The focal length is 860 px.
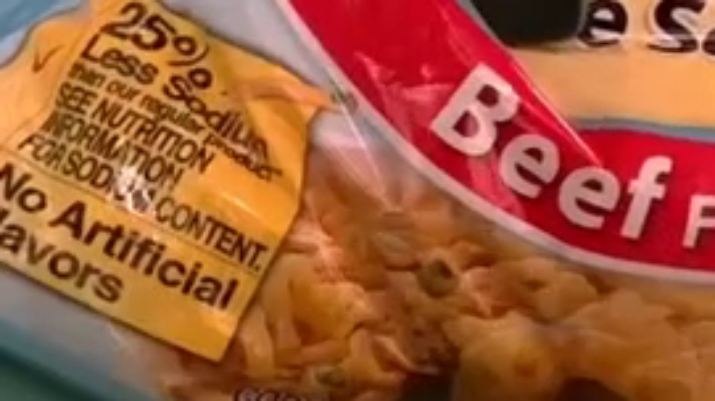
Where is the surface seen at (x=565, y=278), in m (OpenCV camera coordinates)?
(0.027, 0.010, 0.108)

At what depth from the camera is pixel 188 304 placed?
0.10 m

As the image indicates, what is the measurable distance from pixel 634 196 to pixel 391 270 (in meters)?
0.03

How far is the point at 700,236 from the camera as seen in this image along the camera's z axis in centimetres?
10.7

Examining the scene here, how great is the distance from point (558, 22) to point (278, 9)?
0.04m

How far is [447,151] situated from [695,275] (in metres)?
0.04

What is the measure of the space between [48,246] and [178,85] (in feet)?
0.08

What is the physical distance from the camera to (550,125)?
0.365 ft

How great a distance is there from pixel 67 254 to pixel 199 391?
22 mm

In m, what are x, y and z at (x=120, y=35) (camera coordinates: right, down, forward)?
(-0.029, -0.020, 0.114)

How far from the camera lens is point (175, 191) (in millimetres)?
107

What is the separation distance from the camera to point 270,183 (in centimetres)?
10.9

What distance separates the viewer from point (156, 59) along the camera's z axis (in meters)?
0.11

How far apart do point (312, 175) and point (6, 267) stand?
0.121 ft

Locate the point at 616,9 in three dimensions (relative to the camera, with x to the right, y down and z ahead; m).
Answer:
(0.035, -0.026, 0.116)

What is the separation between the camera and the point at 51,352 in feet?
0.32

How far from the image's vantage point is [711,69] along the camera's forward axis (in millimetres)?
112

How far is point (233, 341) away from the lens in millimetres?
105
